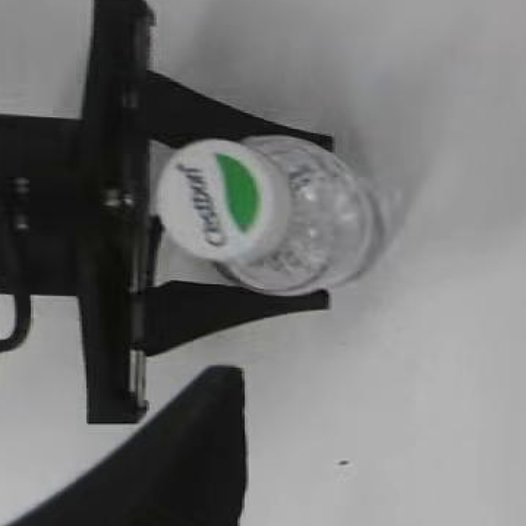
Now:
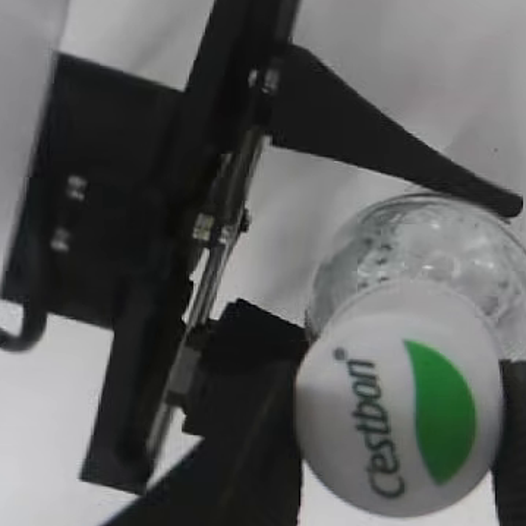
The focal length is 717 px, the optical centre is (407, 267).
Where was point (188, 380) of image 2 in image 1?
[141, 327]
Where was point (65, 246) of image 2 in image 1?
[25, 226]
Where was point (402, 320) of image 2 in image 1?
[206, 163]
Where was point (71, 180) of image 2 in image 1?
[17, 182]
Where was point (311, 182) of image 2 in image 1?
hidden
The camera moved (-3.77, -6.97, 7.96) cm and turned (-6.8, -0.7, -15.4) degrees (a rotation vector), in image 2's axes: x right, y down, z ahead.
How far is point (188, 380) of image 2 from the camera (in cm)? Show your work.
Match in image 1: (141, 327)
Lens distortion: small
Corrected for the turn = (141, 327) rotated by (6.8, 0.7, 15.4) degrees = (155, 171)
Parallax in y = 171 - 380 = -209 px
Pixels from centre = 171 - 267 = -96 px
Depth = (focal length * move down - pixels from centre * move ahead) / parallax = (717 * (-6.97) - (-96) * 7.96) / (-209) = (-4997.49 - (-764.16)) / (-209) = -4233.33 / (-209) = 20.3 cm
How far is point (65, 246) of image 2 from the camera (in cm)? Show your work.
Match in image 1: (25, 226)
Lens distortion: small
Corrected for the turn = (25, 226) rotated by (6.8, 0.7, 15.4) degrees = (64, 40)
Parallax in y = 40 - 246 = -206 px
Pixels from centre = 40 - 267 = -227 px
Depth = (focal length * move down - pixels from centre * move ahead) / parallax = (717 * (-6.97) - (-227) * 7.96) / (-206) = (-4997.49 - (-1806.92)) / (-206) = -3190.57 / (-206) = 15.5 cm
